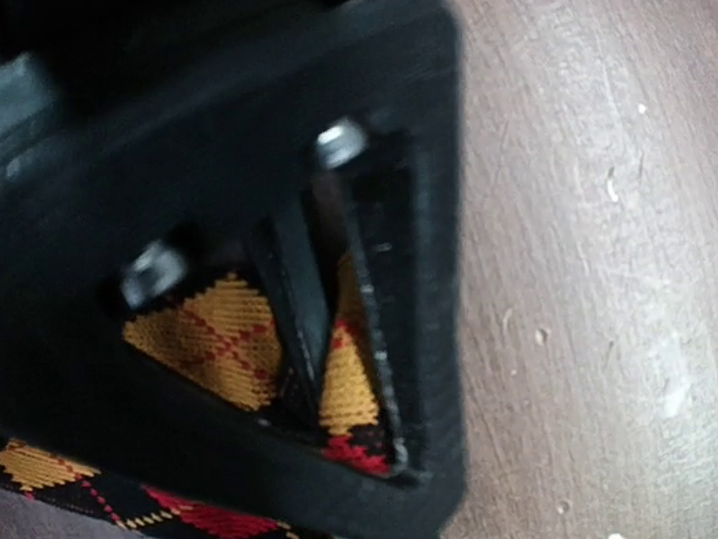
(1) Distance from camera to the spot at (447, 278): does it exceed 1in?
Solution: yep
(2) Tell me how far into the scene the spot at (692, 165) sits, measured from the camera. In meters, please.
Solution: 0.090m
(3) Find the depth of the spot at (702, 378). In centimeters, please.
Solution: 8.8cm
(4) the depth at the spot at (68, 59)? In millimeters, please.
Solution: 28mm
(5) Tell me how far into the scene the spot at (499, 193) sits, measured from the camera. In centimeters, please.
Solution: 10.0cm
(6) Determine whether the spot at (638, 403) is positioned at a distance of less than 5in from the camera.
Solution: yep
